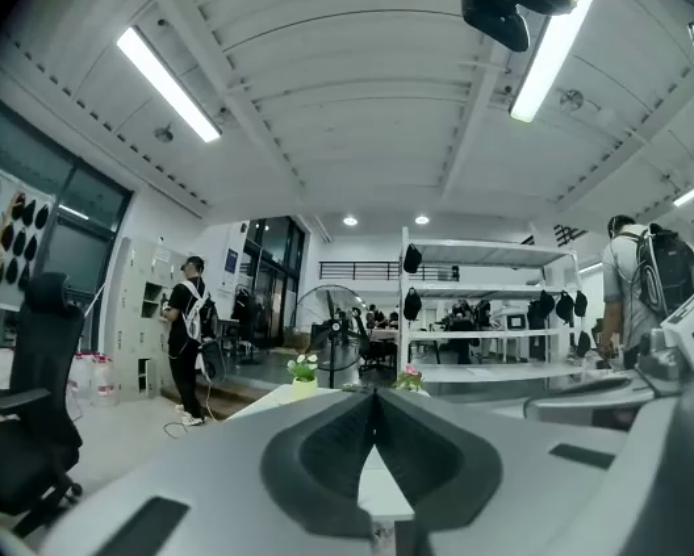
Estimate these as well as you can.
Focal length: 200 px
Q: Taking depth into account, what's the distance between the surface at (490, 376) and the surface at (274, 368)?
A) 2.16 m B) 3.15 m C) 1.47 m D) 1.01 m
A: B) 3.15 m
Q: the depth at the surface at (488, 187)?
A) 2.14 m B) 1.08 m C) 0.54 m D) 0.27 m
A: A) 2.14 m
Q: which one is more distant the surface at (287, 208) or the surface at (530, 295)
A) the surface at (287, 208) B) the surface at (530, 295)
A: A) the surface at (287, 208)
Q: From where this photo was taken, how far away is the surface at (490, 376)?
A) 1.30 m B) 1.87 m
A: A) 1.30 m
